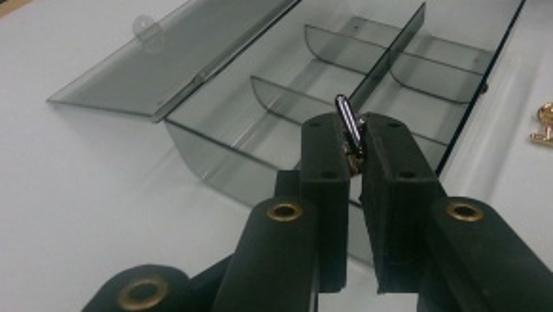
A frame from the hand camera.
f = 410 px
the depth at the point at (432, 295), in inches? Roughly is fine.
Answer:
The camera sees the point at (432, 295) at a depth of 3 inches.
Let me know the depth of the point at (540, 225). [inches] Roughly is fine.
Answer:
The camera is separated from the point at (540, 225) by 7 inches.
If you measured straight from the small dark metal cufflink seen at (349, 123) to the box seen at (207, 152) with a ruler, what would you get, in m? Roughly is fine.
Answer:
The Euclidean distance from the small dark metal cufflink seen at (349, 123) to the box seen at (207, 152) measures 0.10 meters.
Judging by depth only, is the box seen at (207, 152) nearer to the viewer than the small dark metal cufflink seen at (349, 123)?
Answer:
no
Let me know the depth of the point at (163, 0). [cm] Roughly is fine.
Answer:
From the lens, the point at (163, 0) is about 36 centimeters away.
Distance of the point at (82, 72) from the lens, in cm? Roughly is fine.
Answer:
The point at (82, 72) is at a depth of 31 centimeters.
